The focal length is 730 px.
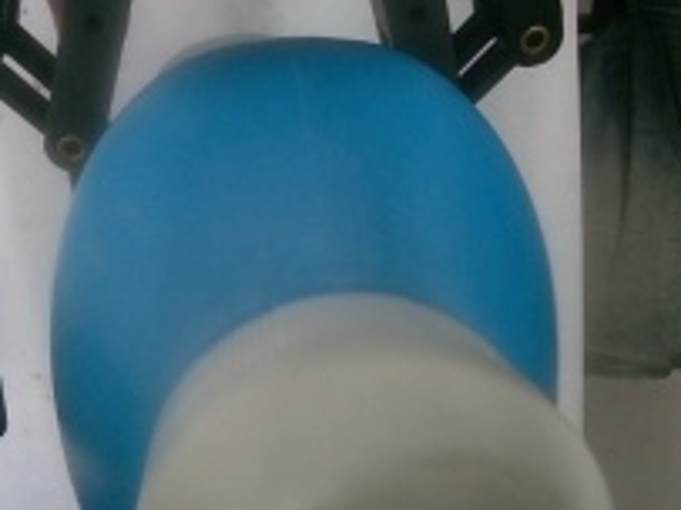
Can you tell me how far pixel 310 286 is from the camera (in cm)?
8.2

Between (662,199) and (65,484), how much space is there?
35.5cm

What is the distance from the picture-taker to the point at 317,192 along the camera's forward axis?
89mm

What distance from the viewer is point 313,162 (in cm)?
9.1

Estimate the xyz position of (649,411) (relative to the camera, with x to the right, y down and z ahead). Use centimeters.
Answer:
(45.2, 23.1, 110.7)

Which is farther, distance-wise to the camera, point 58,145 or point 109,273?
point 58,145

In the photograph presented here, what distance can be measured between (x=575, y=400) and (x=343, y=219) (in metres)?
0.28

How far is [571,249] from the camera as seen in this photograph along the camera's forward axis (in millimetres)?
313

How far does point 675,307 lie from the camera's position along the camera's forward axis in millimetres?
442

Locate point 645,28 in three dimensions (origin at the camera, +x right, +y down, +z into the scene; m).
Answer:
(0.179, -0.134, 0.447)

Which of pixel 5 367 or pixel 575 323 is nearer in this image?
pixel 5 367

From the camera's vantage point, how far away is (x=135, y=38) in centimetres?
26.9

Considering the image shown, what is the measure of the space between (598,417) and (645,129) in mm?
755

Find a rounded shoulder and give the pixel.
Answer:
(310, 179)

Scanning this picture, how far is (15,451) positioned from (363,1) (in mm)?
236

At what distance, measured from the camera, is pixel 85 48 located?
11.7 centimetres

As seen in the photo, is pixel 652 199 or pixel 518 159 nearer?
pixel 518 159

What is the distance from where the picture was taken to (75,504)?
31.5 cm
